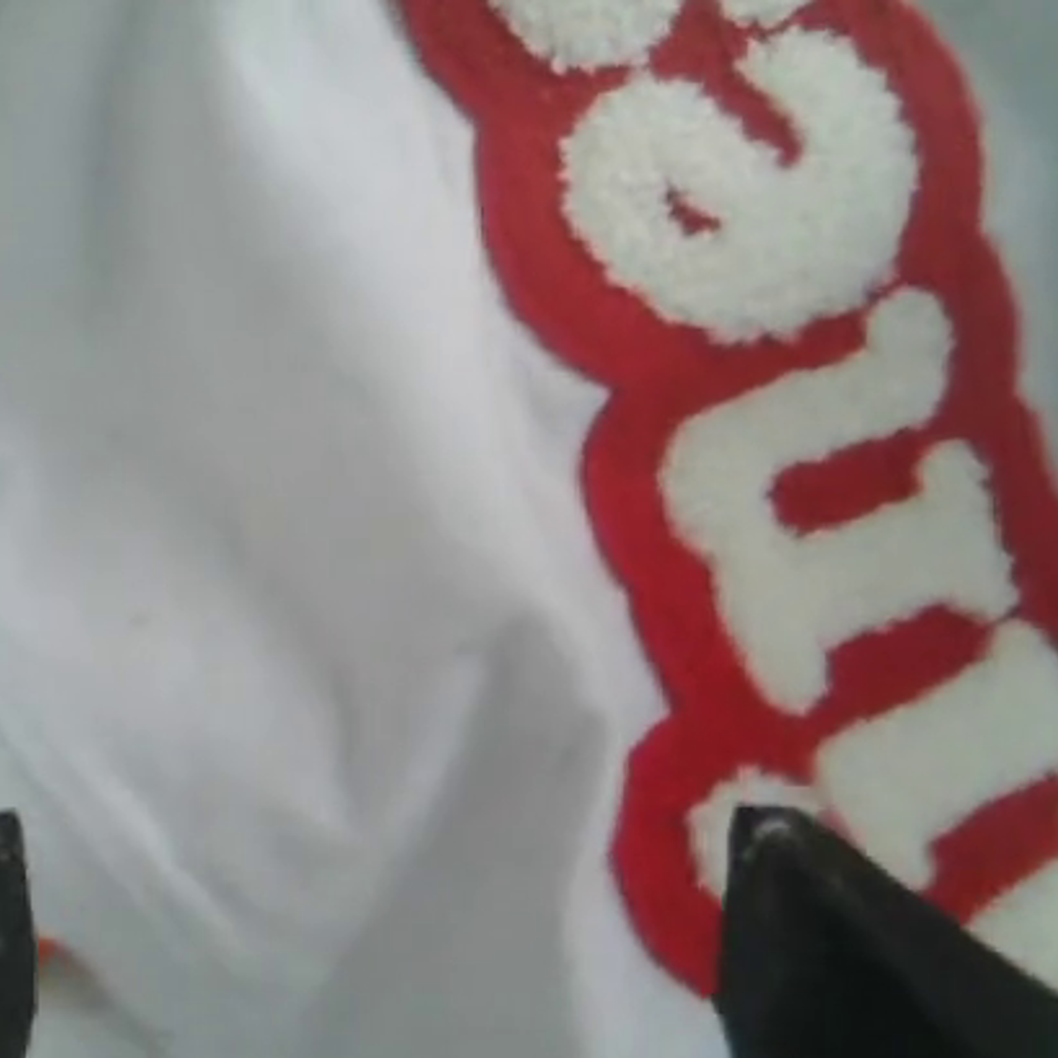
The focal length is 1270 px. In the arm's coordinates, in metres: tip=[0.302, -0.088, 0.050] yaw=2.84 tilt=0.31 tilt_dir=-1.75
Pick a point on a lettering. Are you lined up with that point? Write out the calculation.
Lettering: at (836, 596)
Where the gripper would land: (392, 784)
Gap right in the image ~ 0.064 m
Gap up in the image ~ 0.023 m
Image right, in the arm's axes = (cos(yaw), sin(yaw)) = (cos(2.84), sin(2.84)) = (-0.955, 0.297)
Image up, in the arm's axes = (-sin(yaw), cos(yaw)) = (-0.297, -0.955)
Move = gap right * image right + gap up * image up = 0.064 * (-0.955, 0.297) + 0.023 * (-0.297, -0.955) = (-0.068, -0.003) m
Goal = tip + move = (0.302, -0.088) + (-0.068, -0.003) = (0.234, -0.091) m
Length of the move = sqrt((-0.068)**2 + (-0.003)**2) = 0.068 m
Lined up (within 0.02 m)? 0.068 >= 0.02, so no
